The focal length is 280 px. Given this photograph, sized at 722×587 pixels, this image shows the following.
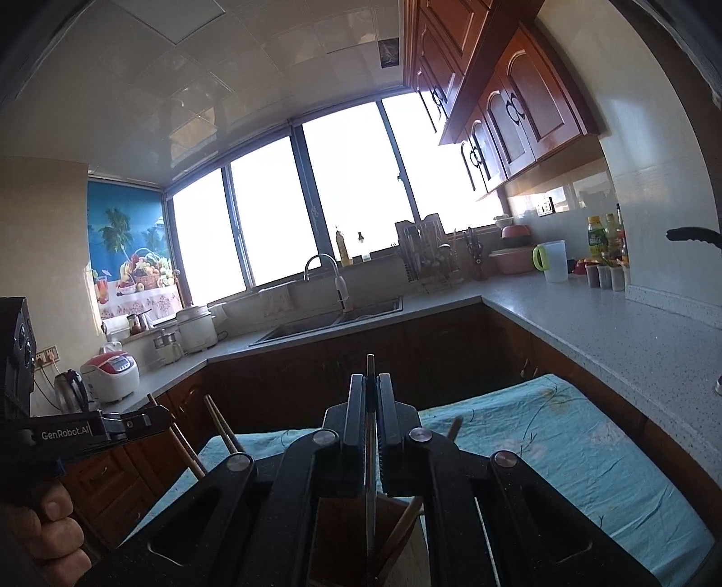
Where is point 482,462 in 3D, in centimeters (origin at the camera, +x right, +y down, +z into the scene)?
(3.2, 4.2, 6.4)

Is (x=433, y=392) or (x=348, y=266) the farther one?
(x=348, y=266)

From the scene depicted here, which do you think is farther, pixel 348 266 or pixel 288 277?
pixel 288 277

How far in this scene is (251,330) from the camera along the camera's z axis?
1.833 metres

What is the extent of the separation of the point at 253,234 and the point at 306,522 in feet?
7.117

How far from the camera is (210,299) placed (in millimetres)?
2050

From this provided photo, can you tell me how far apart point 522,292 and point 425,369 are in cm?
52.9

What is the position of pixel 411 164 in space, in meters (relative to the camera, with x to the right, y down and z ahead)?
(0.311, -1.008, 1.720)

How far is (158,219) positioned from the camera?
5.905 ft

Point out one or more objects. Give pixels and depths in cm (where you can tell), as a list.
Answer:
- thin metal utensil (371, 451)
- wooden stick (402, 528): 12.6 cm
- sink (334, 320)
- brown wooden holder (342, 532): 15.5 cm
- kitchen counter (586, 324): 49.0 cm
- turquoise-clothed desk (563, 451): 26.9 cm

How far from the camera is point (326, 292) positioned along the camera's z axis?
1.721m

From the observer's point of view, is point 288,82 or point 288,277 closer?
point 288,82

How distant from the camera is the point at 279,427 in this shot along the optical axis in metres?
1.340

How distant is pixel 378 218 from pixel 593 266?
138.8 centimetres

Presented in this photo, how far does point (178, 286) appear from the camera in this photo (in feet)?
6.521

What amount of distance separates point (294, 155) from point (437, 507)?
217.4 cm

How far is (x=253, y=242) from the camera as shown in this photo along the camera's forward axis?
1.949 m

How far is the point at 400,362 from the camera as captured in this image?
3.938ft
